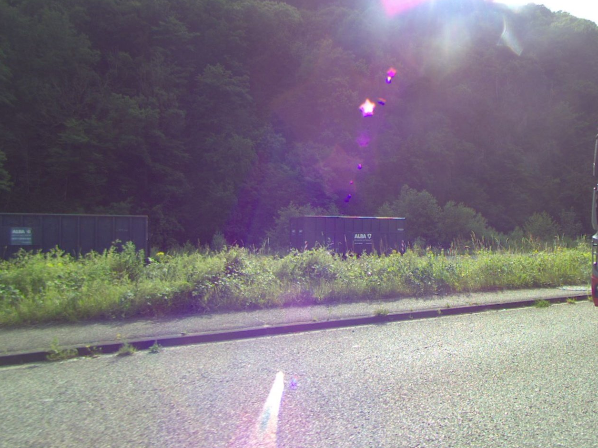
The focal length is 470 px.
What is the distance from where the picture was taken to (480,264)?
35.1 ft

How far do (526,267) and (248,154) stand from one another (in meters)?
71.3

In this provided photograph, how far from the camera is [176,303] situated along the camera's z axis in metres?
7.11

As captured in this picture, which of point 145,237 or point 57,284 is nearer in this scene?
point 57,284

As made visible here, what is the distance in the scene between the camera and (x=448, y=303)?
7.68 meters

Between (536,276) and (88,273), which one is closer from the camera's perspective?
(88,273)

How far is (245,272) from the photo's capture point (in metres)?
8.49

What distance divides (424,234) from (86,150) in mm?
48726

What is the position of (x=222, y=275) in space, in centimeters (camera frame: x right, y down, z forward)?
(-125, 83, 791)

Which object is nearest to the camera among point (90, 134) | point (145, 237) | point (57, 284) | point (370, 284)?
point (57, 284)

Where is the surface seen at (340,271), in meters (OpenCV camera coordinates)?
(0.83, 0.90, 9.19)

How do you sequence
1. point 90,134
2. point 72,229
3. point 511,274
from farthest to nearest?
point 90,134
point 72,229
point 511,274

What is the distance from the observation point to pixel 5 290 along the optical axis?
663 cm

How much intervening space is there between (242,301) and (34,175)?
239 ft

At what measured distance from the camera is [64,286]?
7.56 meters

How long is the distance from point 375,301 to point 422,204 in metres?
39.5

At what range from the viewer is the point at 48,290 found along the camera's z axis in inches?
268

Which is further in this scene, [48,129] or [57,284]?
[48,129]

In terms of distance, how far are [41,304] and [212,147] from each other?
251 feet

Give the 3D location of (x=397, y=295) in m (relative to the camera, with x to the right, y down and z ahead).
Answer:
(1.75, 1.22, 8.21)

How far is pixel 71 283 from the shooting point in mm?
7586

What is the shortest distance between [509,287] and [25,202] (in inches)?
2876

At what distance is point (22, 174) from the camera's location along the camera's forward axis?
70.1 meters
